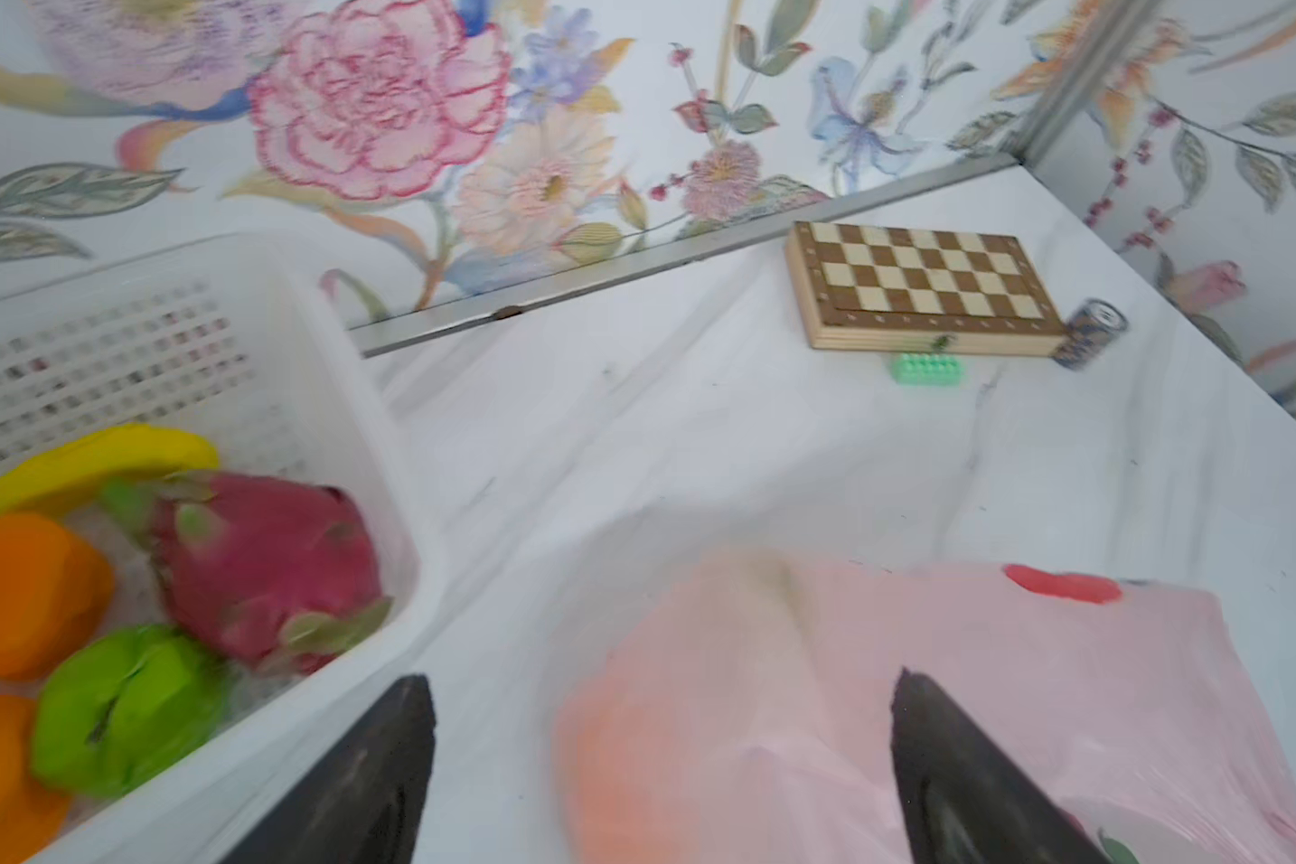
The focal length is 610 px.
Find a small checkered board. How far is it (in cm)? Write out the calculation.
Location: (897, 289)
Endpoints: (793, 284), (1047, 297)
Size in the image = sqrt((1047 - 793)**2 + (297 - 284)**2) = 254 px
True size ~ 24.7 cm
Depth = focal length * true size / size in the image = 610 * 24.7 / 254 = 59.3 cm
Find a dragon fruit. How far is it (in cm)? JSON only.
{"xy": [258, 546], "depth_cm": 28.5}
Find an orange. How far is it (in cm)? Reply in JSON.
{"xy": [5, 598], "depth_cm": 28.8}
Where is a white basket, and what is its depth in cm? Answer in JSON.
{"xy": [192, 339], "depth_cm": 37.7}
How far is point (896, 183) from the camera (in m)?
0.72
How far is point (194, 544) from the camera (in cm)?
28.2
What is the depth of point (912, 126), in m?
0.68
